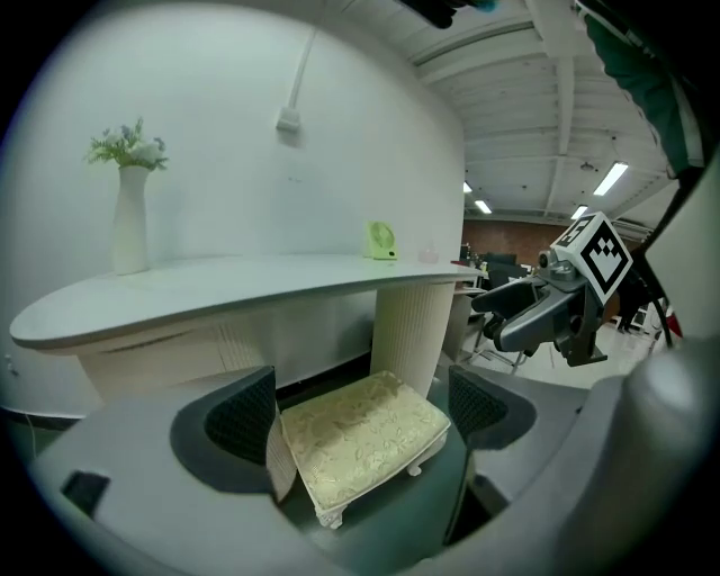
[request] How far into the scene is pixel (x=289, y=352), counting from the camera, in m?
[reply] 0.77 metres
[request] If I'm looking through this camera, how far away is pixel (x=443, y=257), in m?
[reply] 1.61 metres
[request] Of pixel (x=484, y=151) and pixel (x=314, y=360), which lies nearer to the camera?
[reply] pixel (x=314, y=360)
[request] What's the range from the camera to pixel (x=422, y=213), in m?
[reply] 1.22 metres
